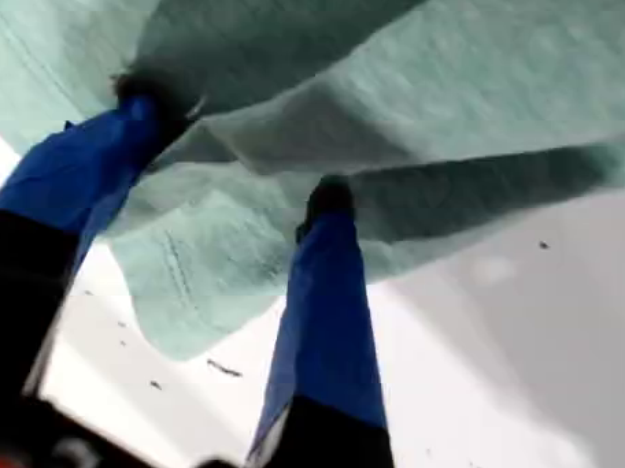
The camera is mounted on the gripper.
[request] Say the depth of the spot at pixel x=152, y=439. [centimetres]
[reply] Around 25.9 centimetres.
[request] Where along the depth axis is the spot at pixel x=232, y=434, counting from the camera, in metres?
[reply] Roughly 0.236 metres from the viewpoint.
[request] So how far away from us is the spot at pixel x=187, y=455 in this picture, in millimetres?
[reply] Close to 258 millimetres.
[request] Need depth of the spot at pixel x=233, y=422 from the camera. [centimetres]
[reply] About 23.0 centimetres.
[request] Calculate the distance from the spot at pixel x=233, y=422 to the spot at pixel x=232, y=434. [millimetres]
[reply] It's about 8 millimetres.
